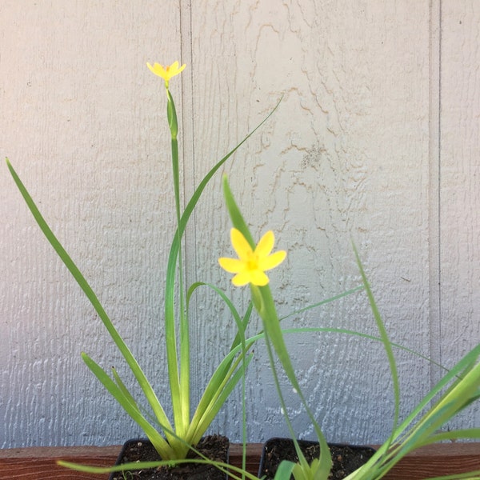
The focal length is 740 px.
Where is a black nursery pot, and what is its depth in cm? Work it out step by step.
Pixel: (311, 452)
Edges: (262, 455), (370, 457)
Apparent size = √((370 − 262)² + (457 − 455)²) = 108 px
True size ≈ 8.8 cm
Depth = focal length × true size / apparent size = 740 × 8.8 / 108 = 60.3 cm
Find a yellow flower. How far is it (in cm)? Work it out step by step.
Pixel: (252, 259)
Edges: (226, 270), (283, 250)
Apparent size = √((283 − 226)² + (270 − 250)²) = 60 px
True size ≈ 3.4 cm
Depth = focal length × true size / apparent size = 740 × 3.4 / 60 = 41.9 cm
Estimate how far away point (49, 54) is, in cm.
68.8
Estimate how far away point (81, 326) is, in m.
0.706
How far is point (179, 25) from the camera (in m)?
0.690
